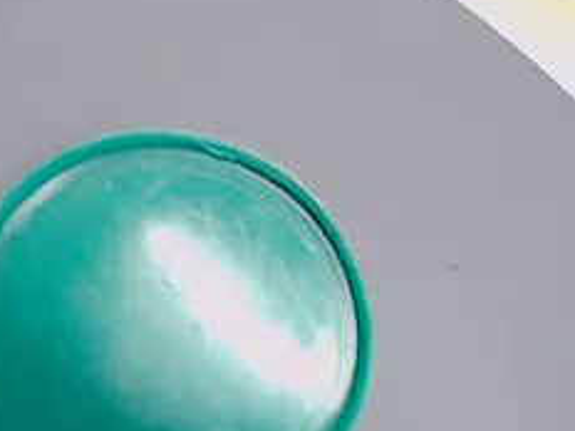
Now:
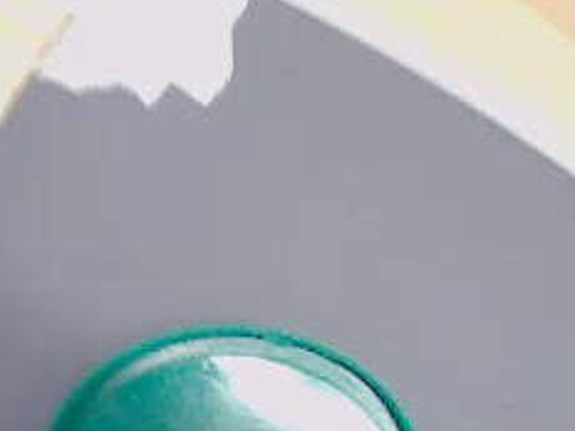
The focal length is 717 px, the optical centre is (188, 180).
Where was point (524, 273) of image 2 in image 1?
[464, 133]
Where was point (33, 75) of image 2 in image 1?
out of view
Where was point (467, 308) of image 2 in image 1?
[407, 155]
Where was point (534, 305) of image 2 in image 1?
[474, 166]
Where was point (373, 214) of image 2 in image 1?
[318, 54]
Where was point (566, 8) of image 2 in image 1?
out of view
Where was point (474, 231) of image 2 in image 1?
[416, 85]
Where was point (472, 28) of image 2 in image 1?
out of view
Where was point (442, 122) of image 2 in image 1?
out of view
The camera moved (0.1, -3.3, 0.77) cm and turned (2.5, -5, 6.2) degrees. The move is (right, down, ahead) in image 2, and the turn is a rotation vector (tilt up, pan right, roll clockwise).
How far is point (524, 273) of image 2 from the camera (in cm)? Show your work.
Match in image 1: (464, 133)
Lens distortion: too large to triangulate
Estimated depth: about 14.0 cm
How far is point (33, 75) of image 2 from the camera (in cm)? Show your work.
Match in image 1: out of view, so can't triangulate
Estimated depth: about 16.9 cm
